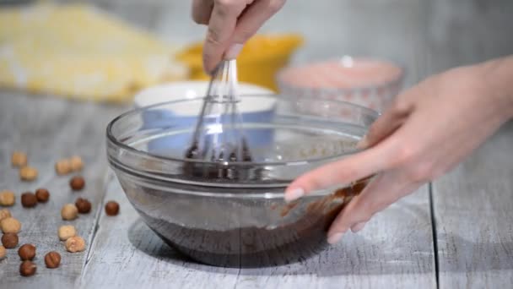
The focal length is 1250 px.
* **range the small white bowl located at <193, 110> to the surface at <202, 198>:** 19.0 centimetres
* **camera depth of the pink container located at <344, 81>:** 143.3 centimetres
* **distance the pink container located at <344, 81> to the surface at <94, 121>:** 28.9 centimetres
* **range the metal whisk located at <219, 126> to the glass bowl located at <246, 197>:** 17.9 centimetres
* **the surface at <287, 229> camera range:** 93.7 centimetres
